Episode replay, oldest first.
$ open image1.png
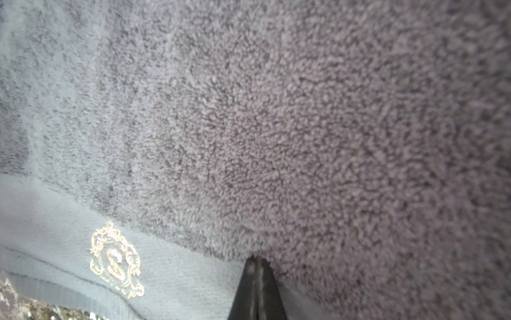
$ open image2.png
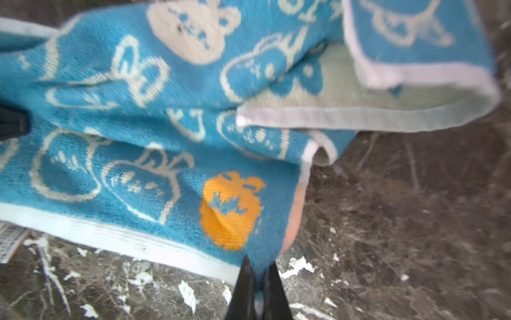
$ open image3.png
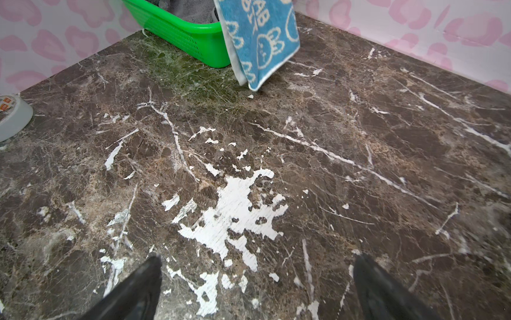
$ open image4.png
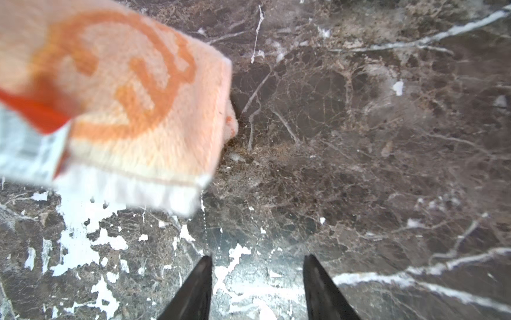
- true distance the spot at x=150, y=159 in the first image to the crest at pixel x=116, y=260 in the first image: 82 mm.
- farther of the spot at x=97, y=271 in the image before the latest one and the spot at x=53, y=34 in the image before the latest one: The spot at x=53, y=34 in the image before the latest one.
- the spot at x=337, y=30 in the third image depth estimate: 446 mm.
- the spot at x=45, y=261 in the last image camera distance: 231 mm.
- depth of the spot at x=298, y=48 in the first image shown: 67 mm.
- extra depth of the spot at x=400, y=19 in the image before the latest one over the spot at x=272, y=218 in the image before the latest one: 143 mm.
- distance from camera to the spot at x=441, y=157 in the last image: 150 mm.
